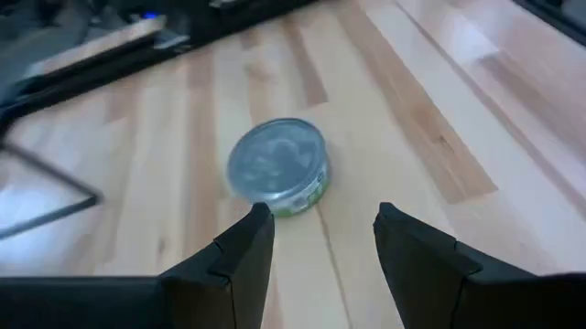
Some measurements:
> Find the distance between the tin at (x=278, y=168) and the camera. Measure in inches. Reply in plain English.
The estimated depth of the tin at (x=278, y=168) from the camera is 9.4 inches.
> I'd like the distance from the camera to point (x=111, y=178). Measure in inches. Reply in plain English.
The distance from the camera to point (x=111, y=178) is 13.4 inches.
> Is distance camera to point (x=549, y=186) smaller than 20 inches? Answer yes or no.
Yes
